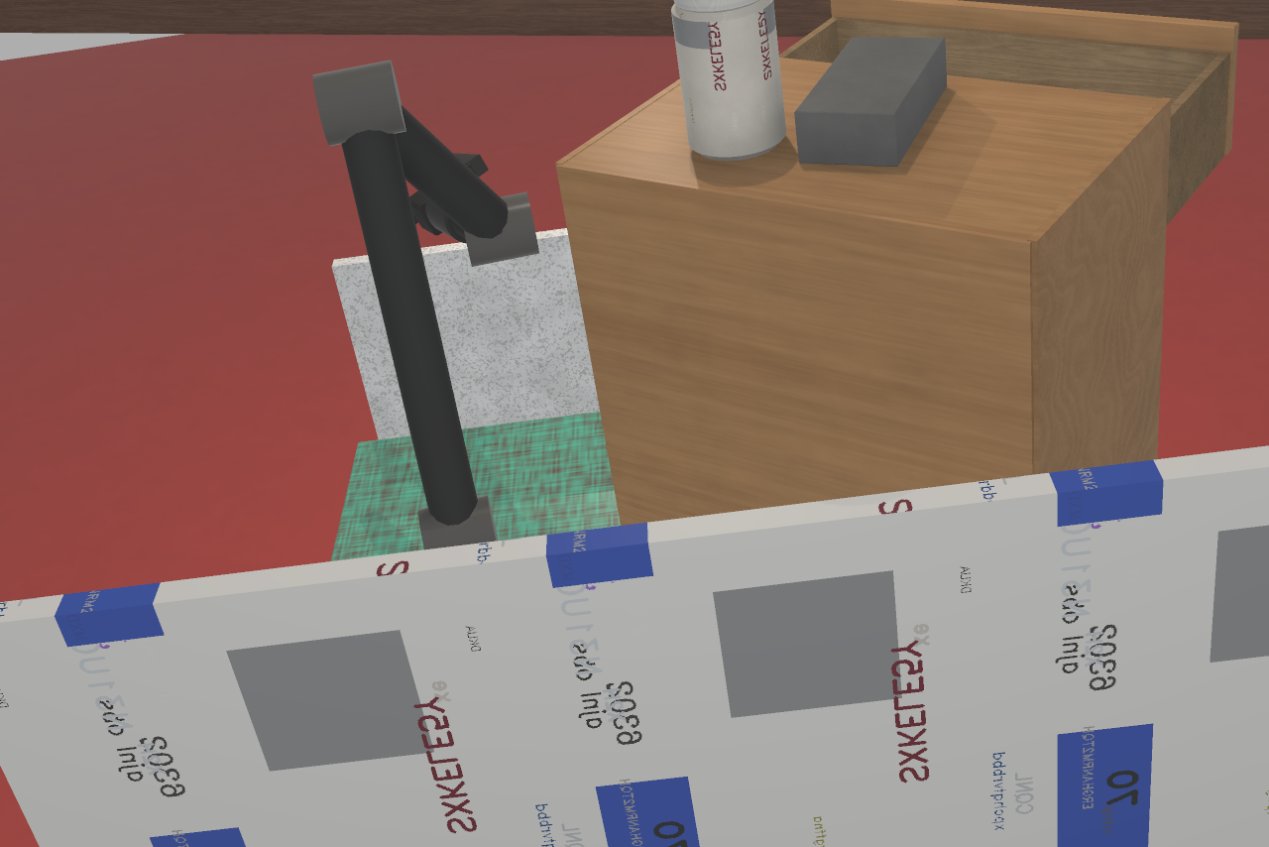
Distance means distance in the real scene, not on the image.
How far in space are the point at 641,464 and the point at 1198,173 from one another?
54.5 centimetres

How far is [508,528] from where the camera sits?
1817 mm

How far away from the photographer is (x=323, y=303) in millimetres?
3964

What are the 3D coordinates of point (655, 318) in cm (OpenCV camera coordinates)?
(1.8, -8.7, 135.1)

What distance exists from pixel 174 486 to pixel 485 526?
1.966 m

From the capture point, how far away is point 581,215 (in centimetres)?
133.9

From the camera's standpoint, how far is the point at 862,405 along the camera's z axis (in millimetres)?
1267

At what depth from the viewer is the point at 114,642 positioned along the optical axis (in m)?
0.956

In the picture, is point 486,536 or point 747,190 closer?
point 747,190

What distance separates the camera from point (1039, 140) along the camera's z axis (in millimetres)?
1237

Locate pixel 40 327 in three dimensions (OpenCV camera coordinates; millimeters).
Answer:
(-1486, -239, 4074)

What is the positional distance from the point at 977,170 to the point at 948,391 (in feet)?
0.543

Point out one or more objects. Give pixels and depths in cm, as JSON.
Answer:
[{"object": "box", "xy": [871, 101], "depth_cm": 123.5}]

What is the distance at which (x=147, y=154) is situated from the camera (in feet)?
16.361

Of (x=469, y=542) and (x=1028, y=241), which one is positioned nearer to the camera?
(x=1028, y=241)

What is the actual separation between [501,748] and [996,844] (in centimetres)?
33.0

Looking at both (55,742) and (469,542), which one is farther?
(469,542)

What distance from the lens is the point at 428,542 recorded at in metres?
1.561
